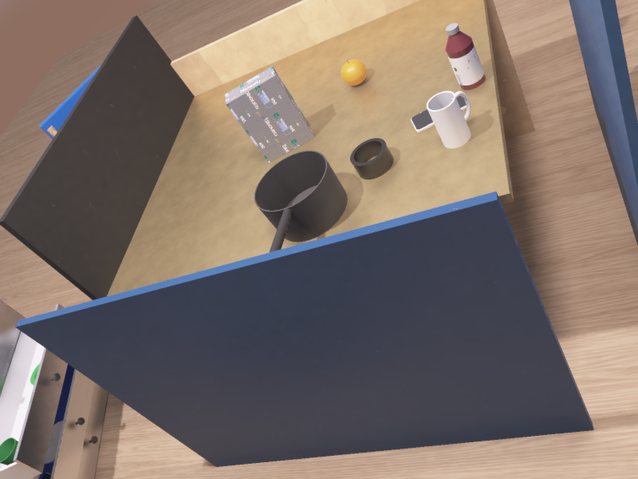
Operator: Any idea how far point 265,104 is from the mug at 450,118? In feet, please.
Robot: 1.8 ft
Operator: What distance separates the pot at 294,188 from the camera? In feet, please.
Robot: 5.1 ft
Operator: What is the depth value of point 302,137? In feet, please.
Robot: 5.6 ft
